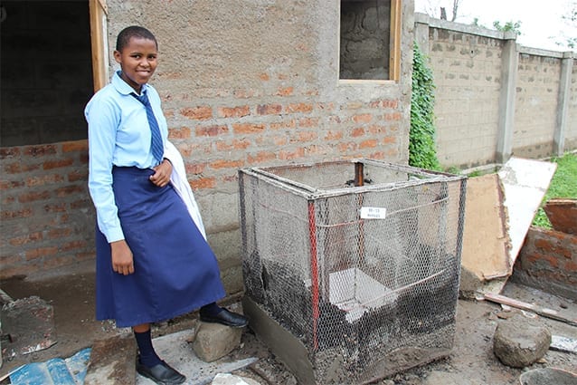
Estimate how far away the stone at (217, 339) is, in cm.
297.7
